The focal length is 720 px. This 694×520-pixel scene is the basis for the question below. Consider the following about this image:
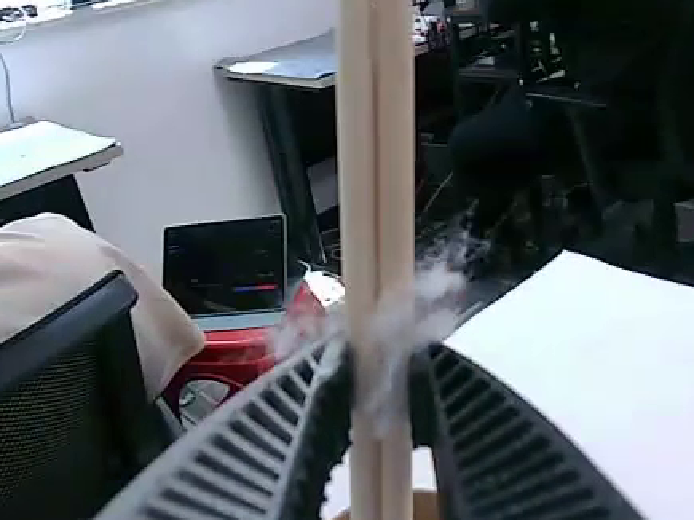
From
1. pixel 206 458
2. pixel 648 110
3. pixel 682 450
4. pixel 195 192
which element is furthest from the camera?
pixel 195 192

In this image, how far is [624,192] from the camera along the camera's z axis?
167.7cm

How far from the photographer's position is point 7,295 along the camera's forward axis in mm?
526

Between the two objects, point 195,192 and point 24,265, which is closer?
point 24,265

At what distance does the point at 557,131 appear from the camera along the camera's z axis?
5.796 ft

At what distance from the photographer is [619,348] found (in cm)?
61.7

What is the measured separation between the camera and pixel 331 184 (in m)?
2.320

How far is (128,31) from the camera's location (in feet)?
6.570

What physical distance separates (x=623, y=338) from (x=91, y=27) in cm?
175.0

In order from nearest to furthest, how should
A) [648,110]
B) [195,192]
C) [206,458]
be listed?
[206,458], [648,110], [195,192]

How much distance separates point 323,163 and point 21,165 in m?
0.950

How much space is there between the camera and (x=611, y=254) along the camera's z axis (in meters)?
1.905

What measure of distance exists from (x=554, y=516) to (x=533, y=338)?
573 millimetres

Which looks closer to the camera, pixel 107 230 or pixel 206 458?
pixel 206 458

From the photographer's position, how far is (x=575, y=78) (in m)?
1.616

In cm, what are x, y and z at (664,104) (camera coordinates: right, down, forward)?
(67.5, -33.0, 148.7)

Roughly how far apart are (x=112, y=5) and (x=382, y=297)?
2.047 m

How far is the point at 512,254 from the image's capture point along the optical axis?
6.761ft

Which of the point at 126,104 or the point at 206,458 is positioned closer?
the point at 206,458

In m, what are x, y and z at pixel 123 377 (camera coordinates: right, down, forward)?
(-0.169, 0.088, 0.568)

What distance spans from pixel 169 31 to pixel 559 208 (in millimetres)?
1230

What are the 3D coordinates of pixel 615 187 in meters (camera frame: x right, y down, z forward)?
(0.637, -0.172, 1.680)

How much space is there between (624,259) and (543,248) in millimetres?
219
